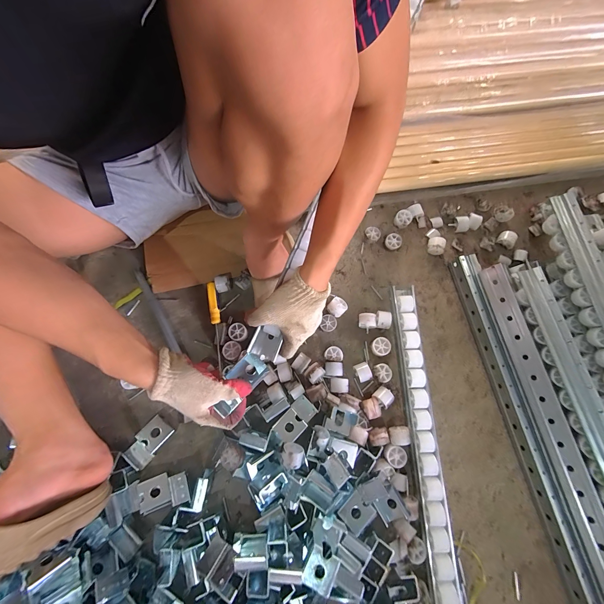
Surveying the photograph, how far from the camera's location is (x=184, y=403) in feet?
1.10

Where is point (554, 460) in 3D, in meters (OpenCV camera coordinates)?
(0.422, 0.265, 0.457)

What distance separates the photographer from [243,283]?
0.56 meters

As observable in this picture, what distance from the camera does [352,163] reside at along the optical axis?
1.029 feet

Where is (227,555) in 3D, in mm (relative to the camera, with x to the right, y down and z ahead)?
(-113, 384, 413)

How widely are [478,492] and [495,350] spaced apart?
10.18 inches

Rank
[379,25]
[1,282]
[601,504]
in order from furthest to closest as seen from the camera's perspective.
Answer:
1. [601,504]
2. [1,282]
3. [379,25]

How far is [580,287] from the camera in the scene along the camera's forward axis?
0.48m

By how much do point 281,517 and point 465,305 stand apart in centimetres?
52.2

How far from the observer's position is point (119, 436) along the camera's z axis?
1.679 feet

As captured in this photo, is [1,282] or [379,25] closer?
[379,25]

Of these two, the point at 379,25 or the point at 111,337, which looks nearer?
the point at 379,25

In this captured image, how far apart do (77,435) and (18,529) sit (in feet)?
0.38

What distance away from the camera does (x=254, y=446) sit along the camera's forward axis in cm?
47.1

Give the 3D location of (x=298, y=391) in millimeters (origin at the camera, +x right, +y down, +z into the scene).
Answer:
(-6, 167, 509)

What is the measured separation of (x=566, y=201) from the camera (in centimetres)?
51.1

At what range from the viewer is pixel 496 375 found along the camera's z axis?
52.4cm

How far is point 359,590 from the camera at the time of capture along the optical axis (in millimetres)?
402

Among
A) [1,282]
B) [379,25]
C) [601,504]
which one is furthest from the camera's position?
[601,504]

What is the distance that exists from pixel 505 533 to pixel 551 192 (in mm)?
727

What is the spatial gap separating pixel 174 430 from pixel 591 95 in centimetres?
128.5

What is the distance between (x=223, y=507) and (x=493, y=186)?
0.91 m
